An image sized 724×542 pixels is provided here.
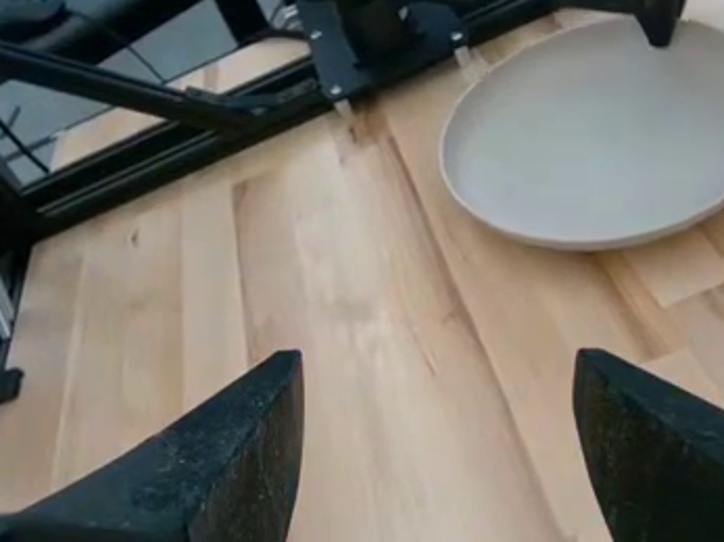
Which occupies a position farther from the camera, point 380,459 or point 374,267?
point 374,267

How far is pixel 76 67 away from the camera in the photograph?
20.20 inches

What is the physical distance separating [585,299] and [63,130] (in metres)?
0.58

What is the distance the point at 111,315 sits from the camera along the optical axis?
0.50 m

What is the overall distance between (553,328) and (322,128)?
0.939ft

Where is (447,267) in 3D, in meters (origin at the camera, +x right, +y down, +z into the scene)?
(0.052, -0.002, 0.413)

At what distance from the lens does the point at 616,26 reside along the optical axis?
45.9 centimetres

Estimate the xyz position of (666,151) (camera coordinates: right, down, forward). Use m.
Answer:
(0.188, -0.074, 0.410)

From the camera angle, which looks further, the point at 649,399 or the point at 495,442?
the point at 495,442

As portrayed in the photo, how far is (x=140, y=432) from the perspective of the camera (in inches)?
16.32

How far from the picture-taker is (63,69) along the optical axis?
507mm

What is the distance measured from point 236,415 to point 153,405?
371mm

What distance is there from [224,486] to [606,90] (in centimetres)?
46.0

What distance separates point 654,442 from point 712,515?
0.01 meters

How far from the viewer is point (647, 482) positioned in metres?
0.08

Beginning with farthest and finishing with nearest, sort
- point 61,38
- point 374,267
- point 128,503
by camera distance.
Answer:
point 61,38 > point 374,267 > point 128,503

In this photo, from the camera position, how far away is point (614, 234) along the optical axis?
381 mm

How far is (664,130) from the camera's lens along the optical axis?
0.42 meters

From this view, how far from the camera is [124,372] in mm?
456

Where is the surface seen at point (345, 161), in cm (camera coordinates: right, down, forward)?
(-1.2, -8.4, 52.0)

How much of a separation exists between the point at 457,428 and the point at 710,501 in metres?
0.28

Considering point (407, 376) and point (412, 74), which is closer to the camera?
point (407, 376)

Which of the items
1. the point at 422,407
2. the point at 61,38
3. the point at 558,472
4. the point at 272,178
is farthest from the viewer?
the point at 61,38
